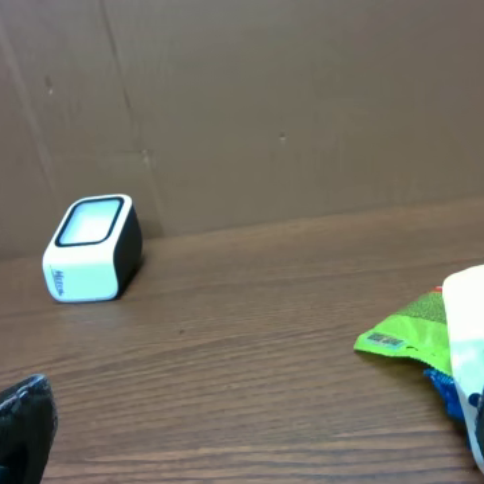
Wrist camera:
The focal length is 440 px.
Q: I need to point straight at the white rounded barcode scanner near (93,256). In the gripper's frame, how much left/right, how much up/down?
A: Left 19.4 centimetres / down 14.8 centimetres
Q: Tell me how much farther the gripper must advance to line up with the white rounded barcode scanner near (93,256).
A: ~36.5 centimetres
